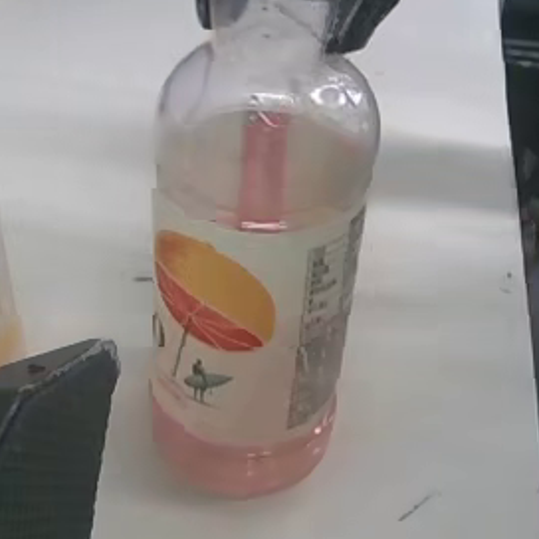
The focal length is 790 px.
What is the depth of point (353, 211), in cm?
21.1
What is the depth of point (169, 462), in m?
0.257
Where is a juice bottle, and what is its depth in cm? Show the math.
Pixel: (268, 129)
Endpoints: (156, 157), (374, 163)
Size in the image = √((374 − 156)² + (163 − 157)²) = 218 px
Actual size ≈ 5.7 cm
Depth = focal length × actual size / size in the image = 790 × 5.7 / 218 = 20.7 cm
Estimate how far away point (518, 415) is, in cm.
28.8
